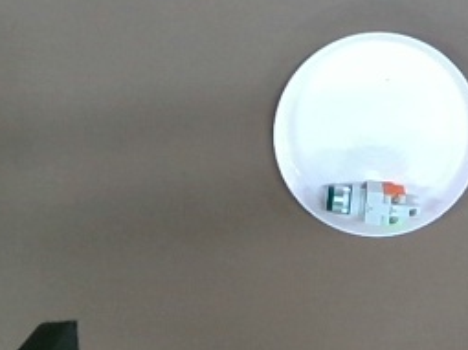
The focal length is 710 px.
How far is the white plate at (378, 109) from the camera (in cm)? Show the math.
Real span ≈ 18.0 cm
Edge pixels: (378, 33), (378, 235)
Span in the image = 235 - 33 = 202 px
Distance = focal length * real span / span in the image = 710 * 18.0 / 202 = 63.3 cm
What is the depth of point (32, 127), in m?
0.650
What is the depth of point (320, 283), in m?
0.664
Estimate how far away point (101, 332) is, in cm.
67.1
